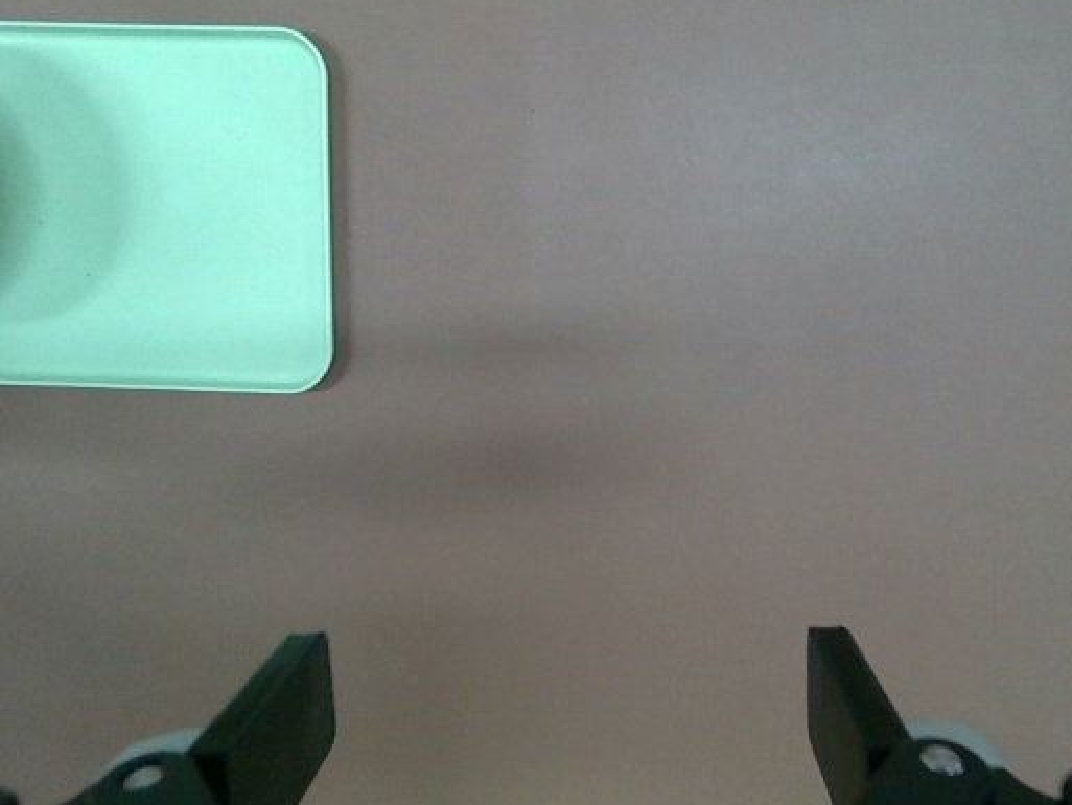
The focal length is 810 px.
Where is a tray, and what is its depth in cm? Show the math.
Pixel: (151, 247)
Opposite edges: (142, 26), (142, 385)
Apparent span = 385 - 26 = 359 px
Actual span ≈ 26.6 cm
Distance from the camera = focal length × actual span / apparent span = 810 × 26.6 / 359 = 60.0 cm
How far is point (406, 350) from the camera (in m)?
0.612
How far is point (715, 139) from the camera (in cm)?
58.2
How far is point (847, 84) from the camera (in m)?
0.573
